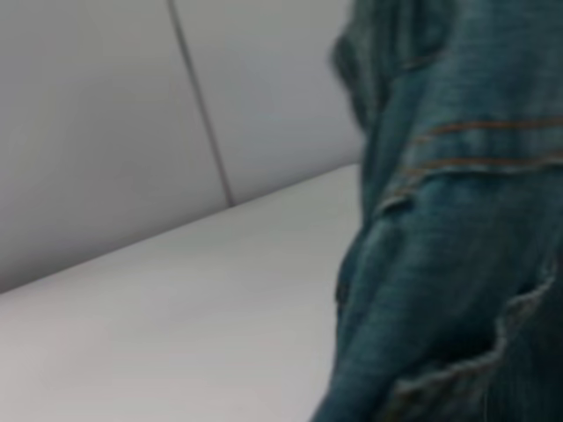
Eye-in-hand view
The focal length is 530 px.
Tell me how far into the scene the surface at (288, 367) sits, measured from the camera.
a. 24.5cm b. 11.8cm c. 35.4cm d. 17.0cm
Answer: c.
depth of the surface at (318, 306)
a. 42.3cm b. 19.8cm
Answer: a.
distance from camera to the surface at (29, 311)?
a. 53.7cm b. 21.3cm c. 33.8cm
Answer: a.
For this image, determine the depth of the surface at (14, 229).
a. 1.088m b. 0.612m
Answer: b.
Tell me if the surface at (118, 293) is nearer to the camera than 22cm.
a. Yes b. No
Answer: b.
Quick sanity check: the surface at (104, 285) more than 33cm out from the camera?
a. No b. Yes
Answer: b.
